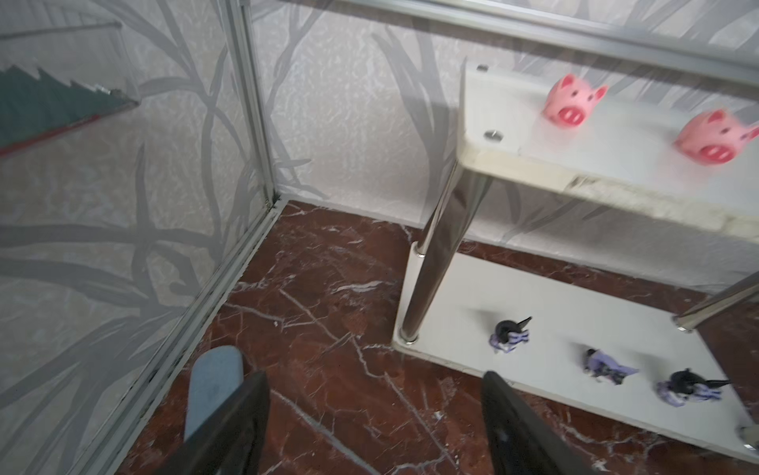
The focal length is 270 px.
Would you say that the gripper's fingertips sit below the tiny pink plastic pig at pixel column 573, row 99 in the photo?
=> Yes.
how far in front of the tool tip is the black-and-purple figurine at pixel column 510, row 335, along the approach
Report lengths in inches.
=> 7.6 inches.
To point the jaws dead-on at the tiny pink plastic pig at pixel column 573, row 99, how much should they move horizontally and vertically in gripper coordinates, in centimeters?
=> 14.9 centimeters to the right / 8.3 centimeters up.
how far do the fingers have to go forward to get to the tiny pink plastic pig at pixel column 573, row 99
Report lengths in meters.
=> 0.158 meters.
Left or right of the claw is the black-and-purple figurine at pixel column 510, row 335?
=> Right.
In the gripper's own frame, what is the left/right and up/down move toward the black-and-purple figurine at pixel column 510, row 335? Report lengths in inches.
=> 6.9 inches to the right / 7.0 inches down.
